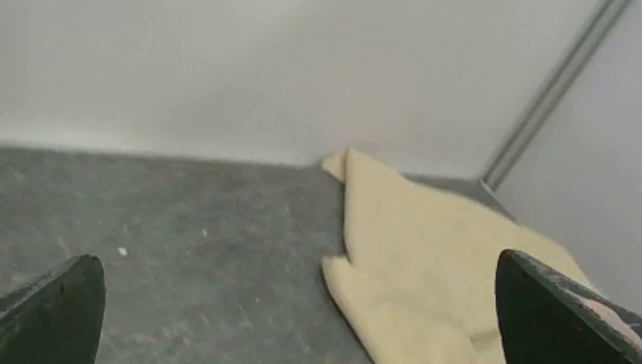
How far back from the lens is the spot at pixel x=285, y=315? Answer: 25.9in.
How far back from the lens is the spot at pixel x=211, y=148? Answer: 32.9in.
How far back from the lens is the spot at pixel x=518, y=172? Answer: 43.9in.
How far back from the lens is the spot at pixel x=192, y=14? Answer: 28.3in.
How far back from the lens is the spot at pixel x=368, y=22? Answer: 32.7in.
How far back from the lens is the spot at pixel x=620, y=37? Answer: 39.1in.
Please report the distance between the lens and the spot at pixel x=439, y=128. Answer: 40.1in.
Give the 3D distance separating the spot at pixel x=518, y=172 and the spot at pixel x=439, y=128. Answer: 7.3in.
